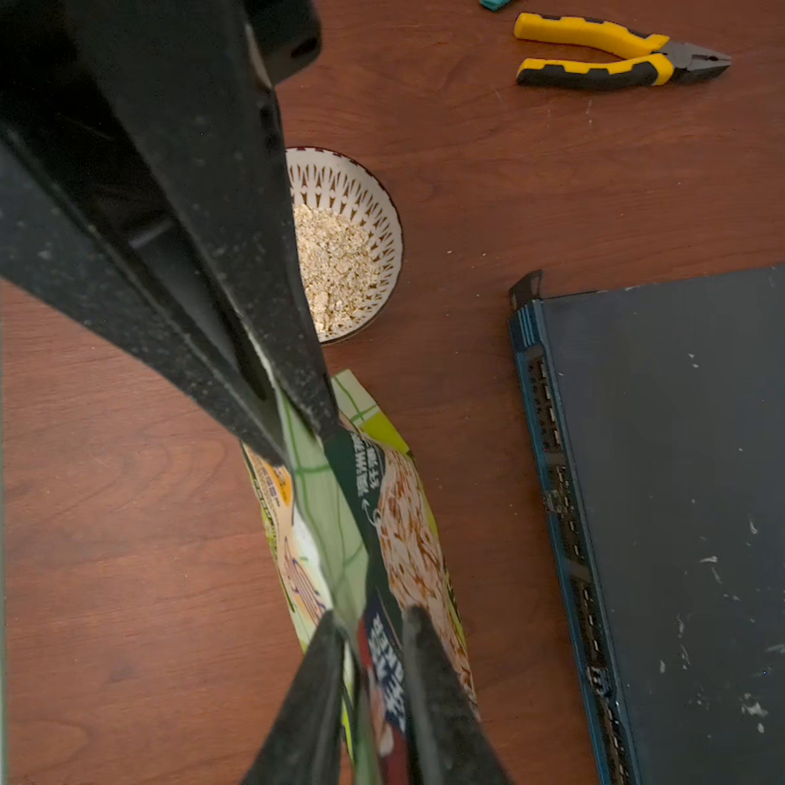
Please report the left/right offset of the oats from the gripper. Report lengths in centimeters. Round it.
Left by 3 cm.
Approach-axis distance from fingertips to the oats, please. Report lengths in centimeters. Round it.
22 cm.
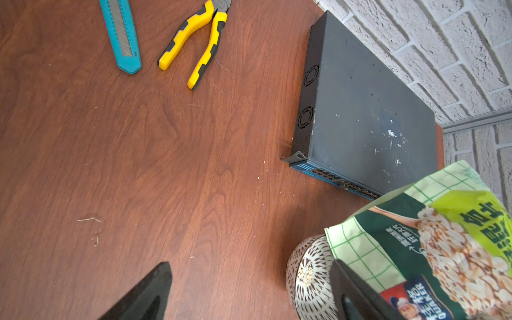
Please report the left/right offset of the bowl seen at <307, 276> from the gripper. Report lengths in centimeters. Round it.
Right by 7 cm.
Approach-axis distance from fingertips to the bowl seen at <307, 276>, please. Report lengths in centimeters. Round it.
8 cm.
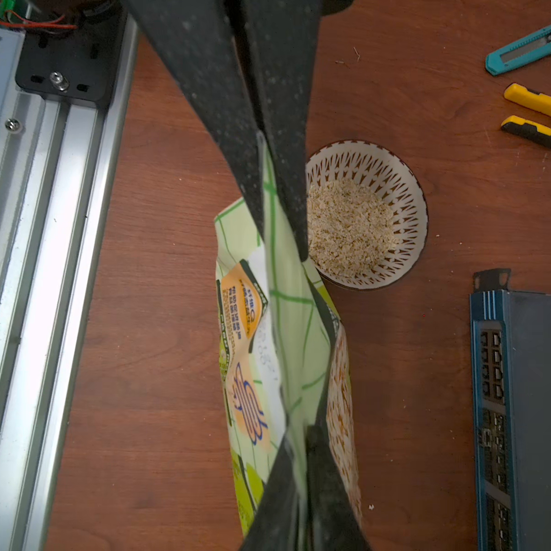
Please report the left/right offset of the white openwork breakfast bowl seen at <406, 190> from the gripper. Report lengths in centimeters. Round it.
Right by 8 cm.
Approach-axis distance from fingertips to the white openwork breakfast bowl seen at <406, 190>, please. Report lengths in centimeters. Round it.
20 cm.
